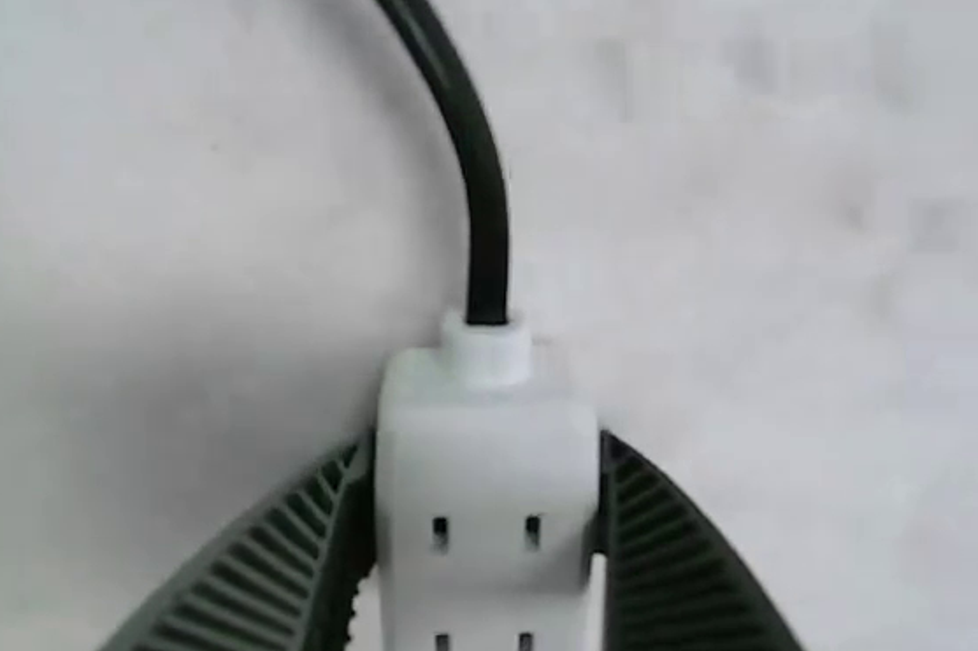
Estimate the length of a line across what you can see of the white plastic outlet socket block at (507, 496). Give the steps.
Actual span ≈ 3.0 cm
Edges: (377, 493), (596, 499)
Span in the image = √((596 − 377)² + (499 − 493)²) = 219 px
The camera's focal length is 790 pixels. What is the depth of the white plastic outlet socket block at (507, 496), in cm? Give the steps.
Depth = focal length × actual span ÷ span in the image = 790 × 3.0 ÷ 219 = 10.8 cm
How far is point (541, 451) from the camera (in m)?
0.11
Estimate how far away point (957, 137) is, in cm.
10.6
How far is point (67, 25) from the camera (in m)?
0.09
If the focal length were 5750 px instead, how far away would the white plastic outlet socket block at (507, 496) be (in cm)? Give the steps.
Depth = focal length × actual span ÷ span in the image = 5750 × 3.0 ÷ 219 = 78.8 cm
